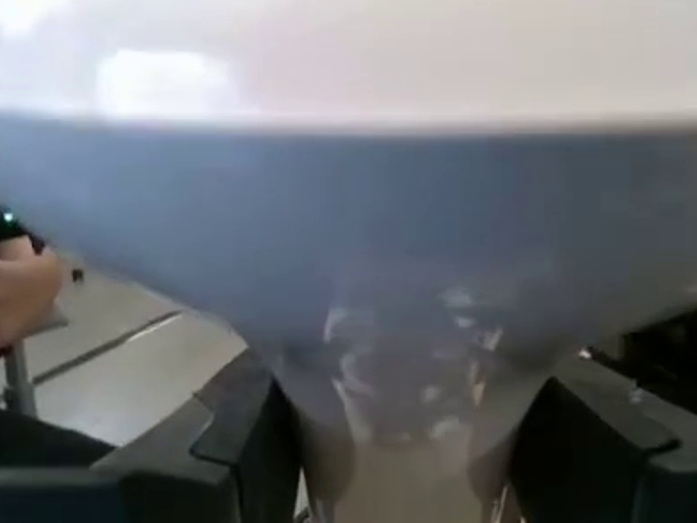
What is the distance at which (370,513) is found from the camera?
80mm

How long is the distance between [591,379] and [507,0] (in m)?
0.055

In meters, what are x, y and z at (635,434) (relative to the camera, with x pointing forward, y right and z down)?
(0.063, 0.031, 0.019)

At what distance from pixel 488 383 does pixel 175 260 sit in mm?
36

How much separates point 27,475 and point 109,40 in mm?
32

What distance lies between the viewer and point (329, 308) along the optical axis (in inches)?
2.04

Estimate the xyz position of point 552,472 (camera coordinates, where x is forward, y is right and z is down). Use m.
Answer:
(0.079, 0.028, 0.029)

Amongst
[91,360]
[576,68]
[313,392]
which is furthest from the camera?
[91,360]

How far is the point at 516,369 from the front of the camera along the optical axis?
62 millimetres

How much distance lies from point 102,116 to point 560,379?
0.065 meters

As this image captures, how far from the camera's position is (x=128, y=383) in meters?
2.058

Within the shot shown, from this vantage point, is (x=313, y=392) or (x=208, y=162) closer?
(x=208, y=162)

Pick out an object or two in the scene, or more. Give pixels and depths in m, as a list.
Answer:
- dome (399, 96): 0.039 m

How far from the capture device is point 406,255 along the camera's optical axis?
0.046 meters

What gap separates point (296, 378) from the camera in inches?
2.61

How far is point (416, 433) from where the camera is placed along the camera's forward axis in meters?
0.068

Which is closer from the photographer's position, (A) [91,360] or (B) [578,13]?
(B) [578,13]

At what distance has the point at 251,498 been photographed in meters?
0.063
